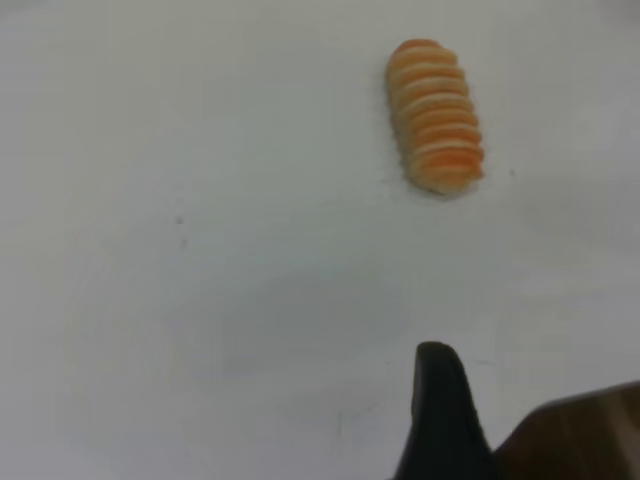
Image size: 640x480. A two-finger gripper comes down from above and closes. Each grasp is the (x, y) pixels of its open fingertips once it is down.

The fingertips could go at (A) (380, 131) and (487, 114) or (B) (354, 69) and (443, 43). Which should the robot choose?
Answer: A

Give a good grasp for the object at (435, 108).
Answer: [[383, 129], [483, 113]]

